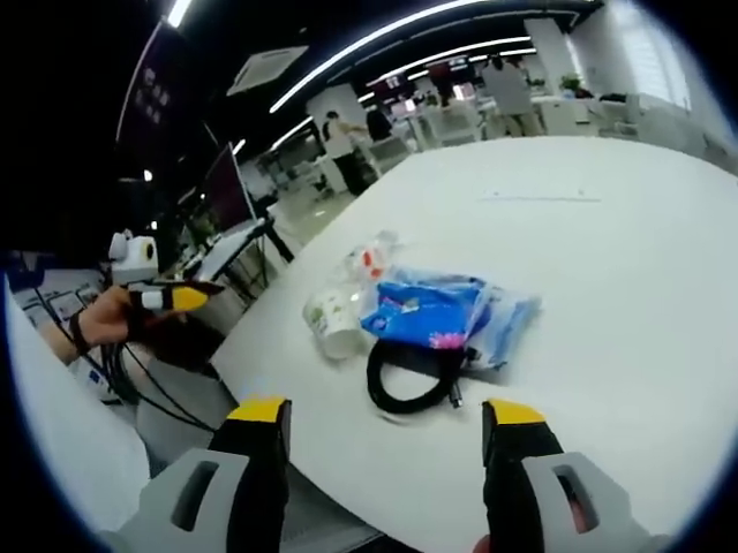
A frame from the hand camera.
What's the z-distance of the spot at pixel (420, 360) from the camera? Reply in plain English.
27.2 cm or so.
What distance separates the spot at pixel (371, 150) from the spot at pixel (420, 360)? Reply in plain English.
I'd say 264.8 cm.
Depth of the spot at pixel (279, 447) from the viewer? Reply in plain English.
Its depth is about 7.2 cm.
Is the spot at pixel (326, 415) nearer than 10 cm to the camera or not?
No
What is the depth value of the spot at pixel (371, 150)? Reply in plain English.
Estimated at 238.4 cm.
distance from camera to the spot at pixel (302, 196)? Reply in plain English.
About 460.4 cm from the camera.
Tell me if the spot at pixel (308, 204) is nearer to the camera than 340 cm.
No
